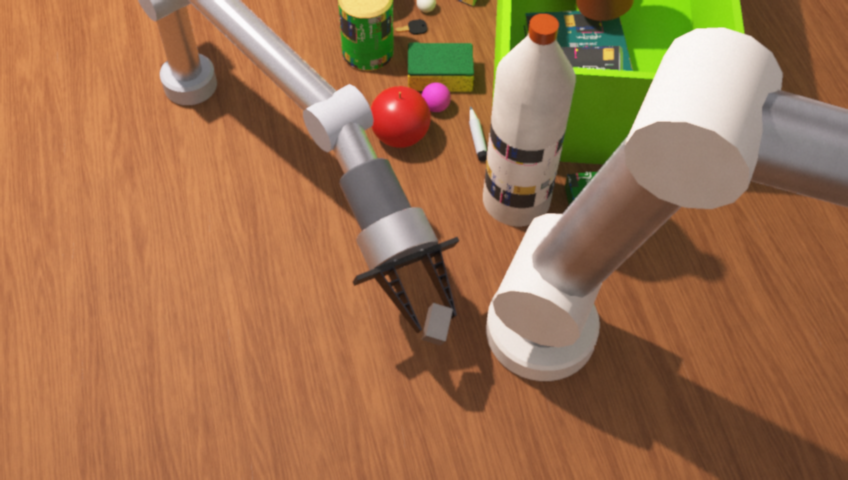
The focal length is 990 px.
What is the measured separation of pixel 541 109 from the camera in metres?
1.08

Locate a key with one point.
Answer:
(414, 27)

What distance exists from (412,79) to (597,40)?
274mm

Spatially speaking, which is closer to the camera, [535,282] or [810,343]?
[535,282]

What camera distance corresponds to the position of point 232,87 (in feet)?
4.58

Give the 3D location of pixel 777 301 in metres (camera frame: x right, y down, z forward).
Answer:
(0.433, 0.075, 1.218)

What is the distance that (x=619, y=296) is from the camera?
1219mm

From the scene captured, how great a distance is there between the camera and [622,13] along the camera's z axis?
139.7 cm

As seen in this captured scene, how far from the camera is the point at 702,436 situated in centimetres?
112.0

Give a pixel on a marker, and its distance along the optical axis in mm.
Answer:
[478,136], 1336 mm

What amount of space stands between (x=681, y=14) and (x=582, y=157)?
0.33 m

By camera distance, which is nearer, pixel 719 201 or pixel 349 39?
pixel 719 201

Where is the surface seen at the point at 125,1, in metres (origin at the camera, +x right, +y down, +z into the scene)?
(-0.446, -0.357, 1.487)

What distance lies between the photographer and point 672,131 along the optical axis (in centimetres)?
75.5

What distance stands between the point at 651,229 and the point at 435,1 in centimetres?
69.2

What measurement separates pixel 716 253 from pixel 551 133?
29.3cm

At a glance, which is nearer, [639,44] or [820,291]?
[820,291]

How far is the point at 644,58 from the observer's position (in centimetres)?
143.5

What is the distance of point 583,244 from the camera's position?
950mm
